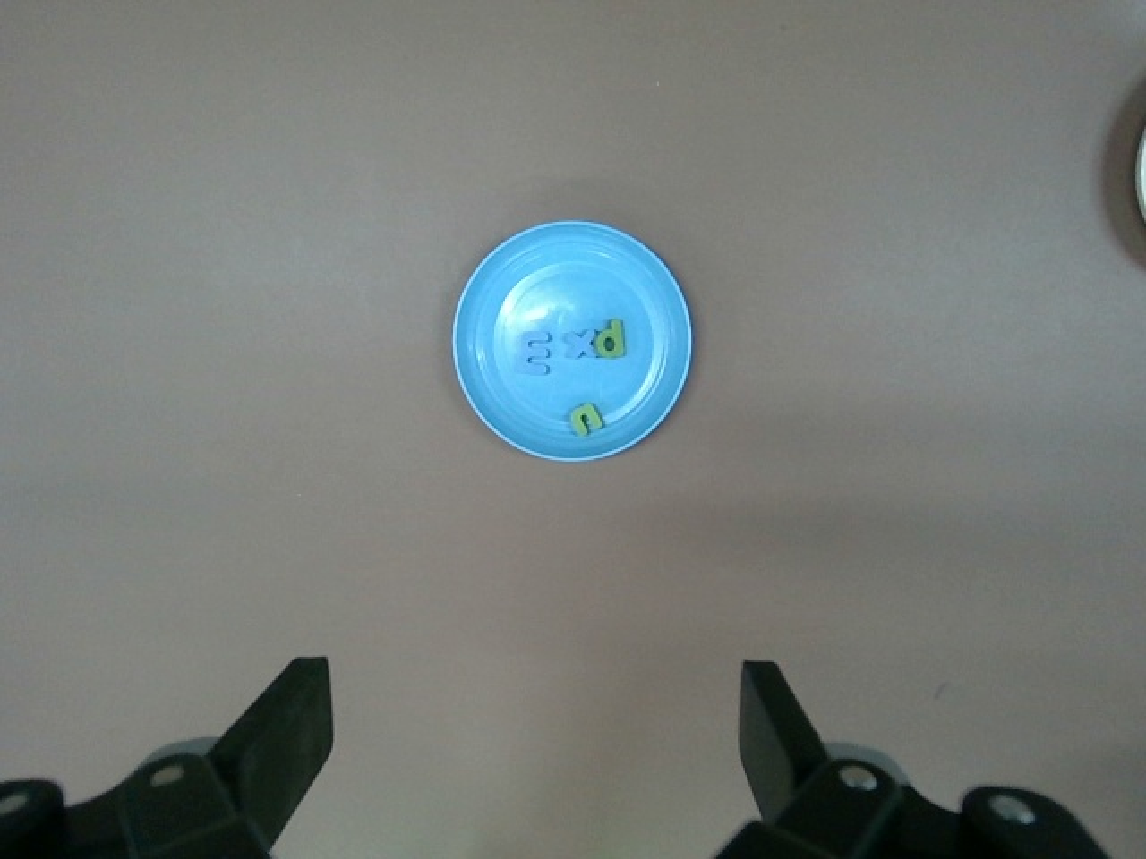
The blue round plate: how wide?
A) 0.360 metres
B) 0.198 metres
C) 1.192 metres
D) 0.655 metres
B) 0.198 metres
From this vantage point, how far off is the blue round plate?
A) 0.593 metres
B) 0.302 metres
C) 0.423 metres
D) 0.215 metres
A) 0.593 metres
